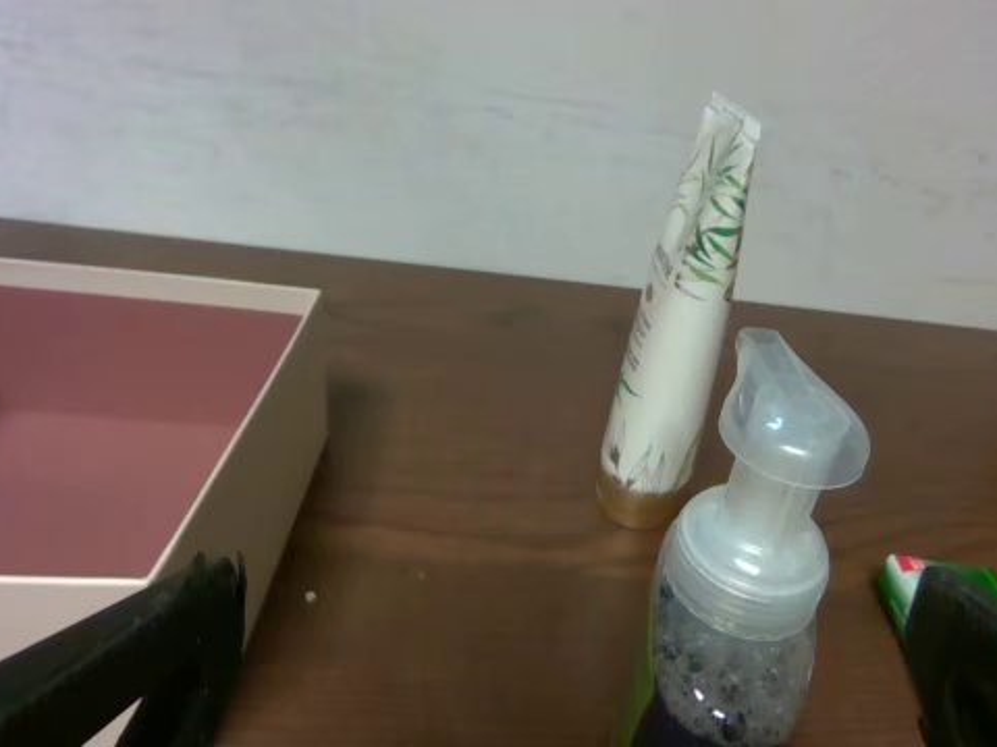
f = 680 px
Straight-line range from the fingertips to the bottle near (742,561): eight centimetres.
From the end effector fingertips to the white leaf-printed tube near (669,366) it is twenty-two centimetres.
